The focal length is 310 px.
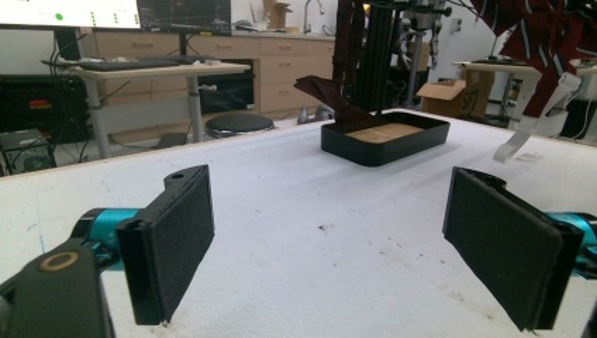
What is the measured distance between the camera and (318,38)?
316.5 cm

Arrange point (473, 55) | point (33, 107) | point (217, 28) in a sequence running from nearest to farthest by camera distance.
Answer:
point (217, 28)
point (33, 107)
point (473, 55)

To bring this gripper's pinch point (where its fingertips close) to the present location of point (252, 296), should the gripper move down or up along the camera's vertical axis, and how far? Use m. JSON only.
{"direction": "down", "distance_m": 0.066}

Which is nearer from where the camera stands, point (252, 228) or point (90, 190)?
point (252, 228)

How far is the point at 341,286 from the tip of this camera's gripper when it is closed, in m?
0.10

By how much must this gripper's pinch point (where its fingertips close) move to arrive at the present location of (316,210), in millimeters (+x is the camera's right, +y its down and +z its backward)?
(6, 29, -156)

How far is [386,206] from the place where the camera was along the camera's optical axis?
0.923ft

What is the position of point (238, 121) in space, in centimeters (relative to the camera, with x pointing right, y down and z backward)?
(-27.9, -21.9, -141.8)

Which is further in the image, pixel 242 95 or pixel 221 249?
pixel 242 95

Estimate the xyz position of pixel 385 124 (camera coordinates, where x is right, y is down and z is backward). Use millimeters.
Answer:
(147, -76, -520)

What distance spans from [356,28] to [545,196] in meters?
0.27

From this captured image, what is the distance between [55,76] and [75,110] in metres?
0.24

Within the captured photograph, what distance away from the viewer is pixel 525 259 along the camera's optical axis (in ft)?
0.22

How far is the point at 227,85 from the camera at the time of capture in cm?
277.9

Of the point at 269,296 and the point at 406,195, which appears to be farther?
the point at 406,195

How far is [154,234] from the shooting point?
6.6 cm

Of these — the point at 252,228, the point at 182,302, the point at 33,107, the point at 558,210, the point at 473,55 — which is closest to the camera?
the point at 182,302

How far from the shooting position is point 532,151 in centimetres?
45.2

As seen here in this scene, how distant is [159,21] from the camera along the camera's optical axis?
164.6 centimetres

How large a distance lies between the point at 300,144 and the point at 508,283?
1.219ft

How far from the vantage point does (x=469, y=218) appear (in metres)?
0.09

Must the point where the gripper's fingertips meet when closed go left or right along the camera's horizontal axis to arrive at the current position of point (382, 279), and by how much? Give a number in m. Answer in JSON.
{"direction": "right", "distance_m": 0.043}

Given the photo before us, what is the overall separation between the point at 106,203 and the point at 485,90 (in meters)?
2.61

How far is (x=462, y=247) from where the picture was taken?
9.3cm

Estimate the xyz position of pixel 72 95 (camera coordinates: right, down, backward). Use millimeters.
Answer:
(-1607, -525, -2152)

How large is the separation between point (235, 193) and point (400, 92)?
363.7 cm

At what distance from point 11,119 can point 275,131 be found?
2.43m
